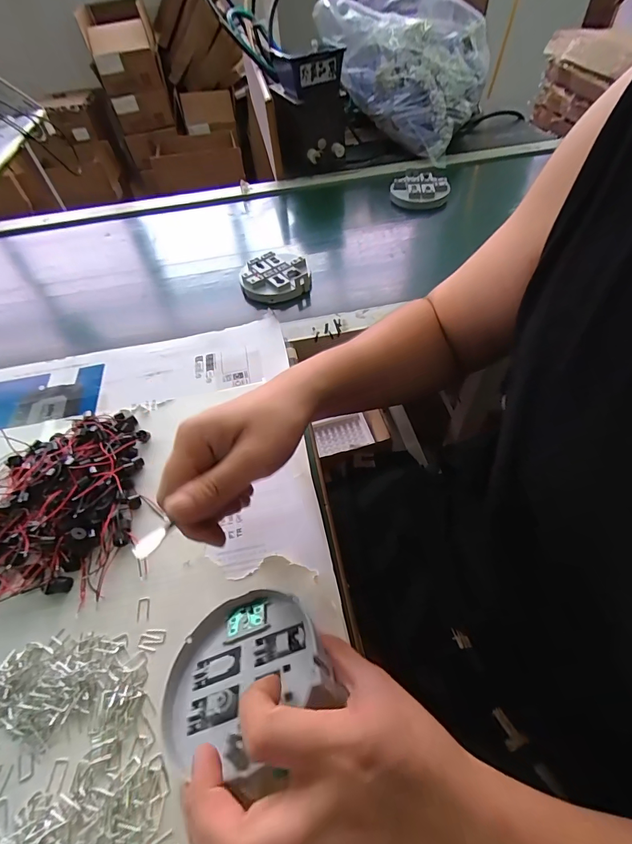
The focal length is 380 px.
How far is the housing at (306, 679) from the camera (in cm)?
23.9
